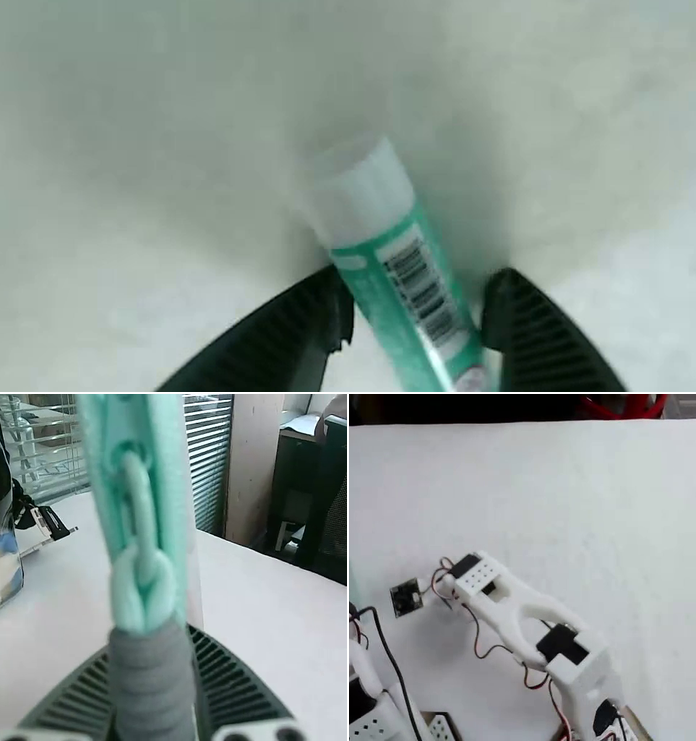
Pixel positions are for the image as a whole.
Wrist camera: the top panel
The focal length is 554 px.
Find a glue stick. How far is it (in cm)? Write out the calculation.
Pixel: (392, 252)
Edge pixels: (358, 303), (445, 259)
Apparent span = sqrt((445 - 358)^2 + (303 - 259)^2) = 97 px
Physical span ≈ 2.3 cm
Distance from the camera = focal length * physical span / apparent span = 554 * 2.3 / 97 = 13.1 cm
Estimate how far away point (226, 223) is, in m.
0.132
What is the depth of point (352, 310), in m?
0.139
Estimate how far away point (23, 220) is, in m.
0.127
